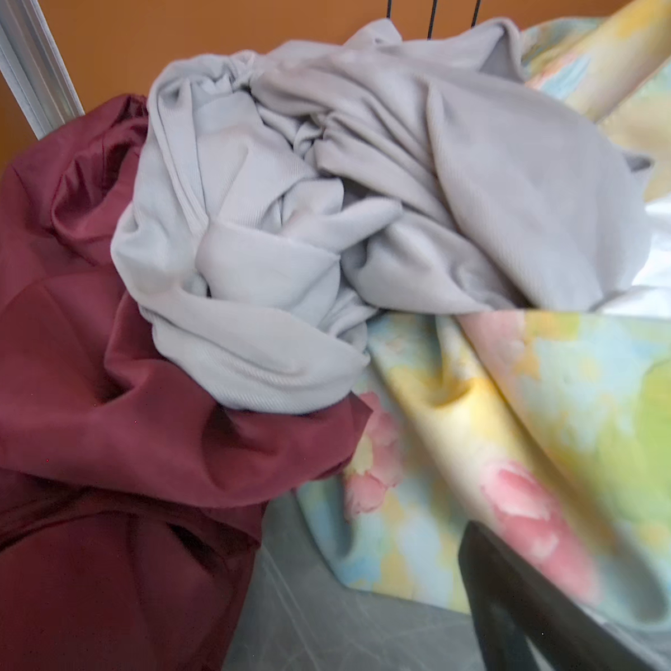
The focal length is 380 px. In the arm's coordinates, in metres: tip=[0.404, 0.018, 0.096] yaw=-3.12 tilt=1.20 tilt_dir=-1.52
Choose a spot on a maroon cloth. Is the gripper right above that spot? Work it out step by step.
Maroon cloth: at (28, 557)
Going straight down, the gripper lands at: (293, 603)
Offset right in the picture ~ -0.056 m
Offset up in the picture ~ -0.004 m
Picture right, in the arm's axes = (cos(yaw), sin(yaw)) = (cos(-3.12), sin(-3.12)) = (-1.000, -0.022)
Picture up, in the arm's axes = (-sin(yaw), cos(yaw)) = (0.022, -1.000)
Move = offset right * picture right + offset up * picture up = -0.056 * (-1.000, -0.022) + (-0.004) * (0.022, -1.000) = (0.056, 0.005) m
Goal = tip + move = (0.404, 0.018) + (0.056, 0.005) = (0.460, 0.023) m
Distance to move = sqrt(0.056**2 + 0.005**2) = 0.056 m
Lined up (within 0.02 m)? 0.056 >= 0.02, so no
